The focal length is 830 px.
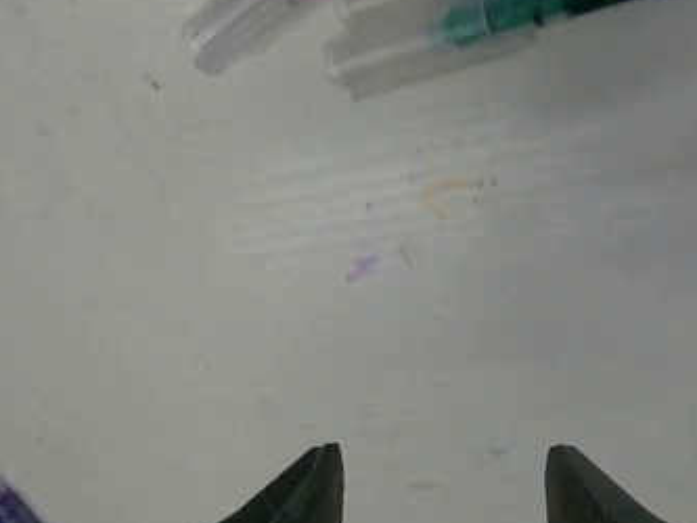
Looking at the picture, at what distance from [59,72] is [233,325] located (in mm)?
87

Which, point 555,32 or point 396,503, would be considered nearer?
point 555,32

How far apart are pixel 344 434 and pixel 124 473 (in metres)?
0.10

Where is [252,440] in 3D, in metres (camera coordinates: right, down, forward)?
(-0.033, 0.062, 0.288)

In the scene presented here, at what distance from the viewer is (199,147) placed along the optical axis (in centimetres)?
23.2

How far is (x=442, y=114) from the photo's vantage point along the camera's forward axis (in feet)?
0.66

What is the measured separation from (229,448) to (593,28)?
193 millimetres

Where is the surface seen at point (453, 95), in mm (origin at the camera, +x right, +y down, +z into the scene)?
(25, -39, 196)

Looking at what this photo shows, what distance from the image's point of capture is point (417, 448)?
0.26m

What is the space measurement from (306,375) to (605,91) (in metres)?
0.13

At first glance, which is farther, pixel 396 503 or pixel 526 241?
pixel 396 503

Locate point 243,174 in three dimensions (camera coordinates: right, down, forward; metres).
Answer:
(-0.028, -0.023, 0.231)

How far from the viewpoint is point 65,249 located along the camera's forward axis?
27.3 cm

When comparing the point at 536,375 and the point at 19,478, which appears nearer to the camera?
the point at 536,375

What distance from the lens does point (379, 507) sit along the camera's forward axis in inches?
11.13

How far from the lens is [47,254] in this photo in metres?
0.28

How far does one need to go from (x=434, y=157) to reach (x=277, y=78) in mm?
44

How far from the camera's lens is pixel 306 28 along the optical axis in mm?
202

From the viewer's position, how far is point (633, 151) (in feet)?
0.61

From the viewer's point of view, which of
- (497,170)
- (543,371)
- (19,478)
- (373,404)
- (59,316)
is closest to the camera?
(497,170)

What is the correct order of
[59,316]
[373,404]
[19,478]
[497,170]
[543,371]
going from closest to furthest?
[497,170], [543,371], [373,404], [59,316], [19,478]

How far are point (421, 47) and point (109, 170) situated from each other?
0.344 ft

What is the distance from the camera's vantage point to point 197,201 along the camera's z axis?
242 mm
